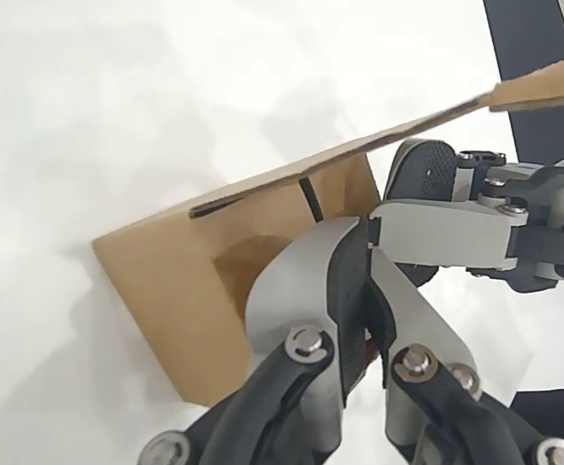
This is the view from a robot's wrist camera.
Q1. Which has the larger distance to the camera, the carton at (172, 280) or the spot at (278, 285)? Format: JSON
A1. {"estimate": "carton at (172, 280)"}

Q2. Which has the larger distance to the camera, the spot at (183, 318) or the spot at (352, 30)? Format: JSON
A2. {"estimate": "spot at (352, 30)"}

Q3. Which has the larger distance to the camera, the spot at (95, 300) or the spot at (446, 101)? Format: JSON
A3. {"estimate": "spot at (446, 101)"}

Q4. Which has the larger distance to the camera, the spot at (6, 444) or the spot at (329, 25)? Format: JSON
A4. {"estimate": "spot at (329, 25)"}

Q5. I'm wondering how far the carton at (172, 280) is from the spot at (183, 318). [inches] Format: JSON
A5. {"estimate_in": 0.6}

